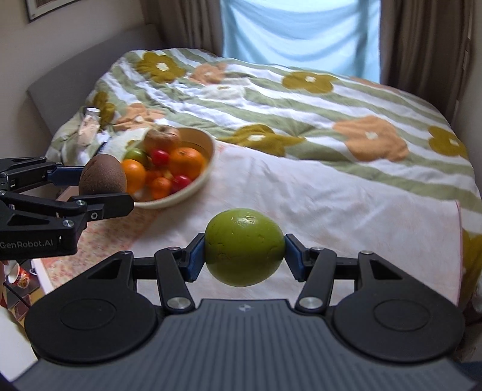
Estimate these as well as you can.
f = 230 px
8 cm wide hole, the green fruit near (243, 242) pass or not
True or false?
true
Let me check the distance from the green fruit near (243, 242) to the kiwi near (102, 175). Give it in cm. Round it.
12 cm
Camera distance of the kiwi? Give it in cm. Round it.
15 cm
